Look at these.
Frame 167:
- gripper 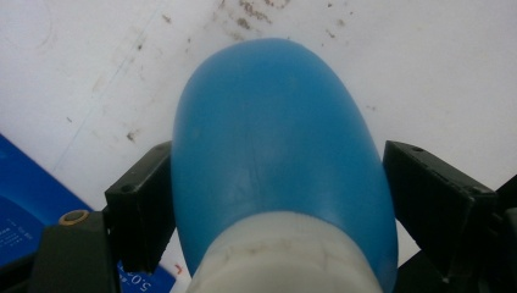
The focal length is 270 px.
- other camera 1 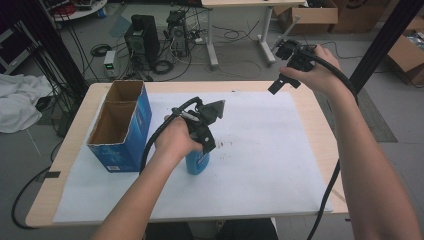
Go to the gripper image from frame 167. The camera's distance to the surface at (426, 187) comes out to 8 cm.
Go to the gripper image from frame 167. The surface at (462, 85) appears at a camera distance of 20 cm.
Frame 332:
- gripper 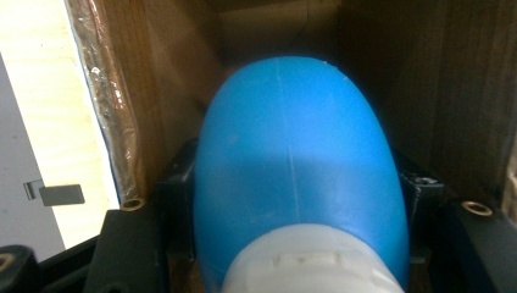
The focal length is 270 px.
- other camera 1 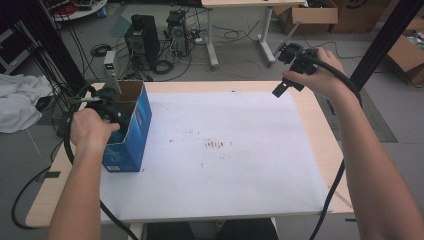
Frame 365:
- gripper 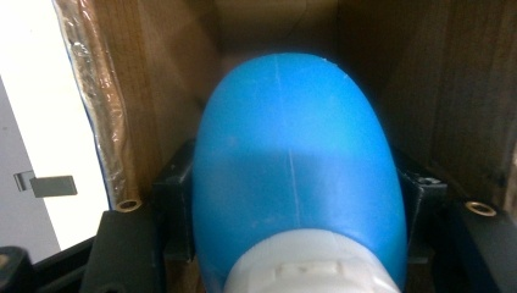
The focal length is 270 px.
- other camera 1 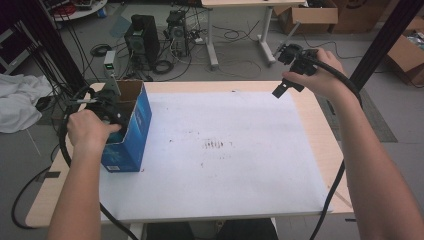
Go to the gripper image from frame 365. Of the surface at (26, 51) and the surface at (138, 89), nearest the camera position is the surface at (138, 89).
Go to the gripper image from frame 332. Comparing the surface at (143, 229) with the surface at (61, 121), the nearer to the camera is the surface at (143, 229).
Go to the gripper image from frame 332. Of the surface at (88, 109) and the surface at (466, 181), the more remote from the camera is the surface at (88, 109).
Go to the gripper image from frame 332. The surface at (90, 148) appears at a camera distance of 26 cm.
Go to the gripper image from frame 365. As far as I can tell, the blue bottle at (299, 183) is 6 cm from the camera.
